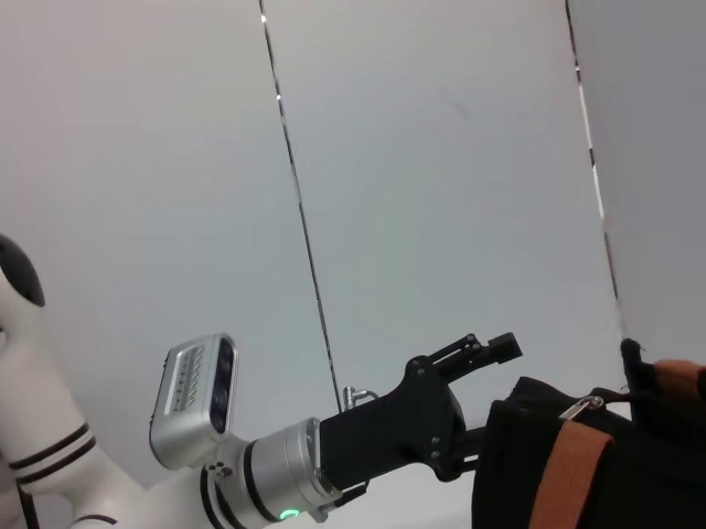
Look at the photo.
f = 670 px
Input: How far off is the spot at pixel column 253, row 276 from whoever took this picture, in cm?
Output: 82.7
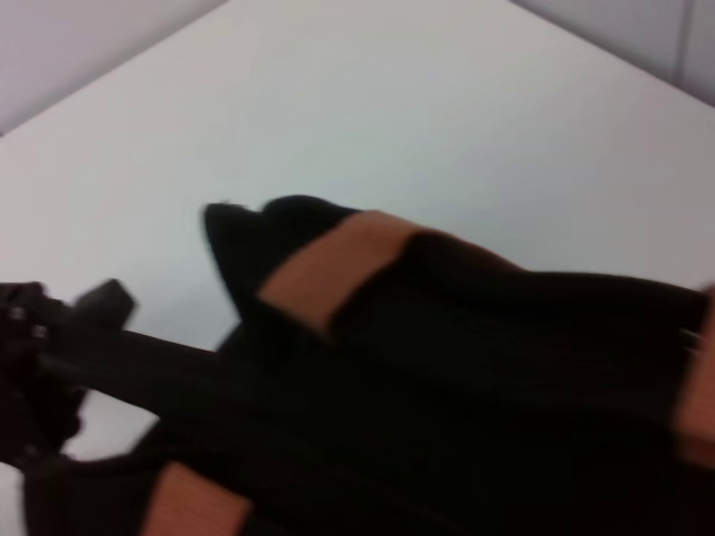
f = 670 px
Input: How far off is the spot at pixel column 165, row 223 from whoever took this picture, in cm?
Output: 49.2
